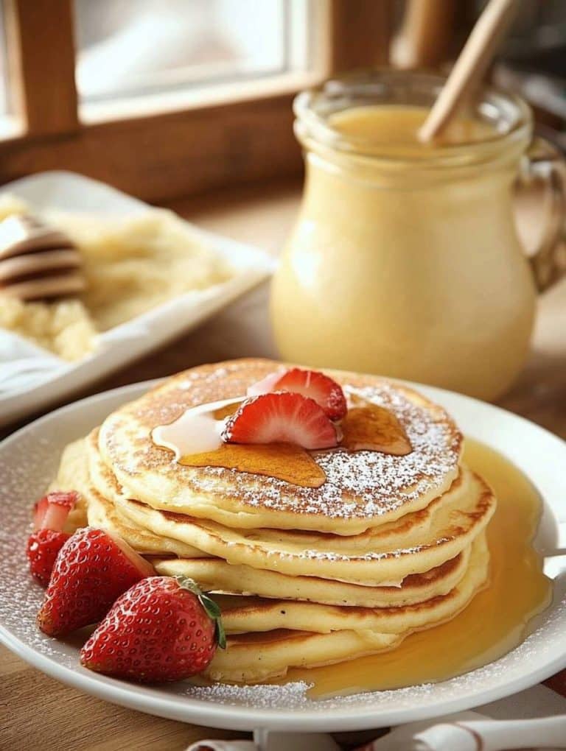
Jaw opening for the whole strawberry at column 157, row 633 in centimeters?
2.7 centimeters

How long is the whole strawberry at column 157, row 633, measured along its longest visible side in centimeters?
3.9 centimeters

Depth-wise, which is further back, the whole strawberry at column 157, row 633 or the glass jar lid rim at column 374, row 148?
the glass jar lid rim

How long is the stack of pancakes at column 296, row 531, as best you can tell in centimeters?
12.5 centimeters

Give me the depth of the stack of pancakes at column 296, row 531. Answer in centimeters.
46.9 centimeters

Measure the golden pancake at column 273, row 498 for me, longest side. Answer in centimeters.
10.5 centimeters

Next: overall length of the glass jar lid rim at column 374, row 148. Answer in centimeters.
8.7 centimeters

